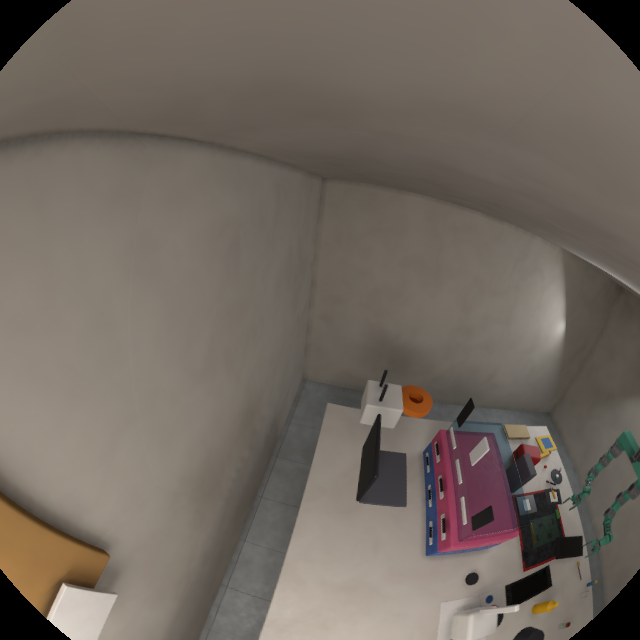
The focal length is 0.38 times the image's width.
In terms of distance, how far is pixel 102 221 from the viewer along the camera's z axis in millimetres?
320

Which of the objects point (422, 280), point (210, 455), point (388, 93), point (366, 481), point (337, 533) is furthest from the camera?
point (422, 280)

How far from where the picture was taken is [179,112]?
256 mm

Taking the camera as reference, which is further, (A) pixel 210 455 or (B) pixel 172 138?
(A) pixel 210 455

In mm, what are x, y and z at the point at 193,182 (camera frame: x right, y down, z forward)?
(-364, -396, 560)

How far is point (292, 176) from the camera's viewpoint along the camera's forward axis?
133.8 cm

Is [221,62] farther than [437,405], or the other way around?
[437,405]

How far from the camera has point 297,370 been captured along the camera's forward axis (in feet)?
9.566

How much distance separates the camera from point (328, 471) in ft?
5.034

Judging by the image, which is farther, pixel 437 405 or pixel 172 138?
pixel 437 405

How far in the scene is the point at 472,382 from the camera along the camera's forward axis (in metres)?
2.896

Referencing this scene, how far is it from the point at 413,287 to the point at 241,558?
313.9 cm

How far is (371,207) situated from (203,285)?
1.951 meters

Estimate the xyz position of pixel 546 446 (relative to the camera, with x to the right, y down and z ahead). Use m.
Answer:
(2.426, 1.355, 1.549)

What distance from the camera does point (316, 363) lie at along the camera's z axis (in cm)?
323.6

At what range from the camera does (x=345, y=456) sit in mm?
1658

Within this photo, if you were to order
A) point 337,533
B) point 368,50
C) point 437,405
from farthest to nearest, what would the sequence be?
point 437,405 > point 337,533 > point 368,50

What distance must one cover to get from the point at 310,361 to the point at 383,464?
2198mm

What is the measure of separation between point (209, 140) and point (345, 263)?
209.2cm

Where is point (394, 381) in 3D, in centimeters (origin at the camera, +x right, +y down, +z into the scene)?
(100.8, 83.2, 313.1)

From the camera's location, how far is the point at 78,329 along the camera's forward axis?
12.30 inches

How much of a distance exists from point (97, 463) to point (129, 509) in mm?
236

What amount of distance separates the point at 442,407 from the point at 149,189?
3805mm
